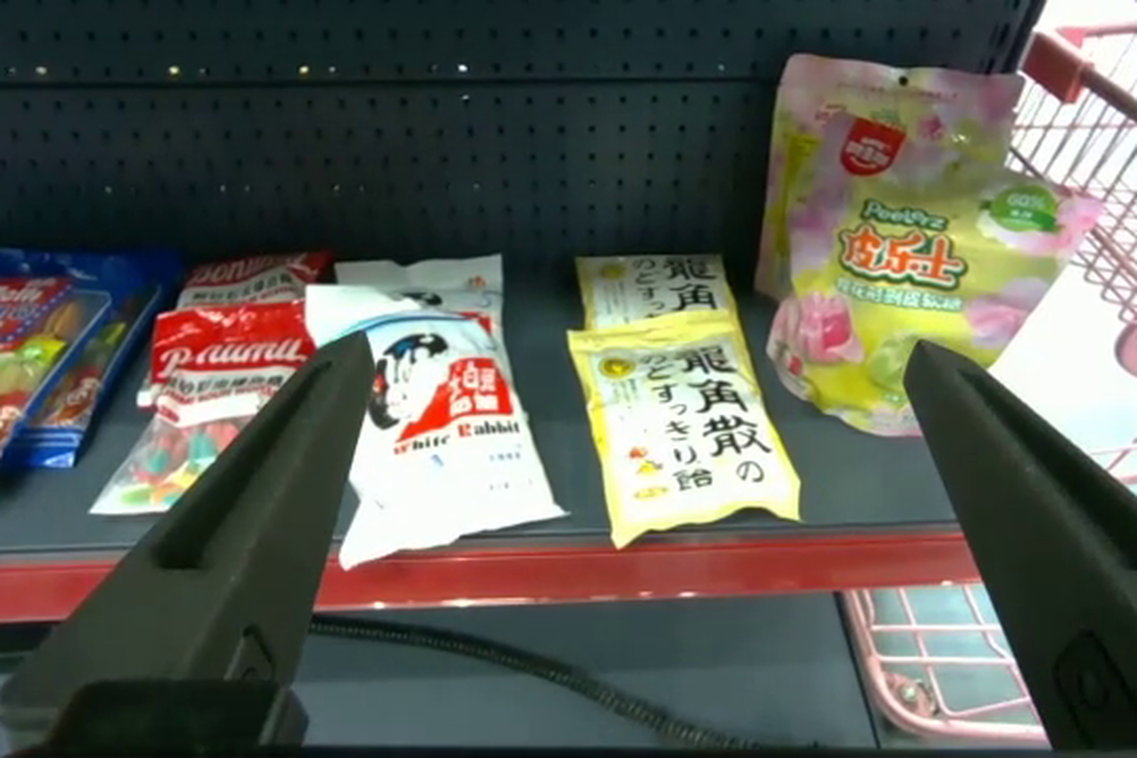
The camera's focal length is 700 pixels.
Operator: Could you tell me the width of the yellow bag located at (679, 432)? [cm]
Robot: Roughly 11.3 centimetres.
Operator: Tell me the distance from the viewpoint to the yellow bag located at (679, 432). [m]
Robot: Roughly 0.447 metres.
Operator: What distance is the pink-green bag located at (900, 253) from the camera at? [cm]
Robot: Roughly 41.2 centimetres.
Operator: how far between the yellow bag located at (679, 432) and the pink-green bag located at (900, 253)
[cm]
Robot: Roughly 17.2 centimetres.
